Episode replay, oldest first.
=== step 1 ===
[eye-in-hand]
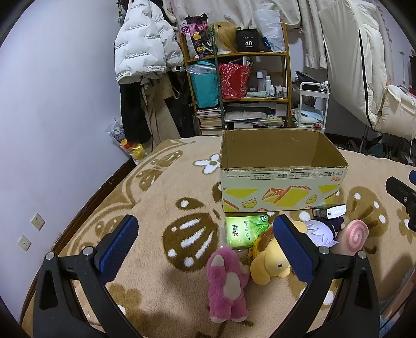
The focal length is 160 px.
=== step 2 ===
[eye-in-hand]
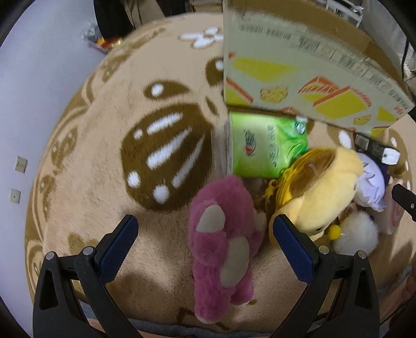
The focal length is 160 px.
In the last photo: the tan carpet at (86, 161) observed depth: 177mm.
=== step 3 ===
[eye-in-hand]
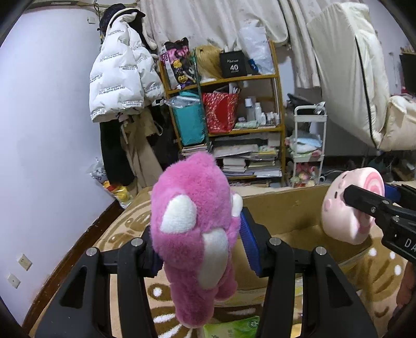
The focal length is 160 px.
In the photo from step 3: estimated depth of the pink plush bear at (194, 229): 69mm.
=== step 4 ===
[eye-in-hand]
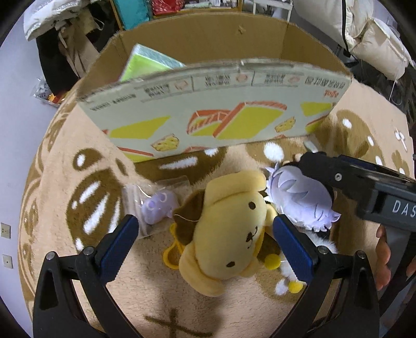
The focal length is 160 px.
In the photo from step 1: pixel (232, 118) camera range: 1120mm.
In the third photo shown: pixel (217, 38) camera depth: 834mm.
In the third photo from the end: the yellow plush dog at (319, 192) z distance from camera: 95mm.
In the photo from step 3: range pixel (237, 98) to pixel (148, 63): 588mm.
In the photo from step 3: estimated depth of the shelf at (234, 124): 985mm.
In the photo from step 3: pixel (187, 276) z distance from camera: 69mm.
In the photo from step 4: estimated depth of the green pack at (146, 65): 94mm.
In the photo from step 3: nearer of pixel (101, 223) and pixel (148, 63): Pixel (148, 63).
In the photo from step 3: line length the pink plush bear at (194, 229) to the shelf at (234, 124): 985mm.
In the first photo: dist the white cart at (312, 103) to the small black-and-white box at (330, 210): 1049mm.
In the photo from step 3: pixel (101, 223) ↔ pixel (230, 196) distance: 1271mm.
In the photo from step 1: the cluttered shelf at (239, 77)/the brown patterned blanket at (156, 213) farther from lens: The cluttered shelf.
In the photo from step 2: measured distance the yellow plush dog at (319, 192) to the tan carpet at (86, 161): 263mm.
